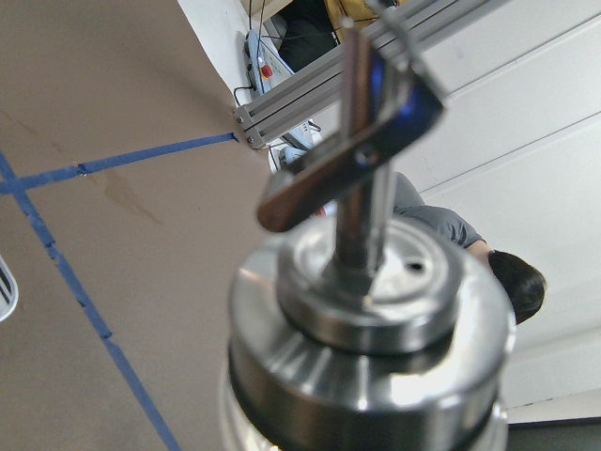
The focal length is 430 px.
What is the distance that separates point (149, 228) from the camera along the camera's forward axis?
40.8 centimetres

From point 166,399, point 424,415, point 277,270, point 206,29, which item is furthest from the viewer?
point 206,29

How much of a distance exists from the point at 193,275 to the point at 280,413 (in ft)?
1.088

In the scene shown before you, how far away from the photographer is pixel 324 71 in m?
0.583

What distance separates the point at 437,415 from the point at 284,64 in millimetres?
1199

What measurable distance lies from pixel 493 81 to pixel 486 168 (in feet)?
1.466

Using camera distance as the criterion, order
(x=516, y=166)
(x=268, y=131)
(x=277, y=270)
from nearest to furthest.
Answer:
(x=277, y=270)
(x=268, y=131)
(x=516, y=166)

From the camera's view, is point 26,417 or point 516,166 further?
point 516,166

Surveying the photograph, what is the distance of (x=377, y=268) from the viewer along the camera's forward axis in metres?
0.135

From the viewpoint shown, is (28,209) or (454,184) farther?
(454,184)

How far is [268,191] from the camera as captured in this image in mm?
129

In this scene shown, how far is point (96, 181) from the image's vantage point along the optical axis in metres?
0.376

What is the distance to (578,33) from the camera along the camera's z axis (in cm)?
205.8

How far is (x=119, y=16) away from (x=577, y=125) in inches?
89.84

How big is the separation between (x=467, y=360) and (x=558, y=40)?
2486 millimetres

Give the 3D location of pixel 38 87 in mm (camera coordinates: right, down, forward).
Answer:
(-221, -114, 363)

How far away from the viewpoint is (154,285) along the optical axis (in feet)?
1.264

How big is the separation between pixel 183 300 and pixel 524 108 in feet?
7.492

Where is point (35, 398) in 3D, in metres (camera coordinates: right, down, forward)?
(-0.164, 0.107, 0.266)

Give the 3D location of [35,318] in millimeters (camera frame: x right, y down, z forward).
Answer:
(-175, 62, 285)

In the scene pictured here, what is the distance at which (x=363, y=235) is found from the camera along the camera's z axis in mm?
129

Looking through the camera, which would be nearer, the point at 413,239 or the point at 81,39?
the point at 413,239

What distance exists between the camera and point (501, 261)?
52.98 inches
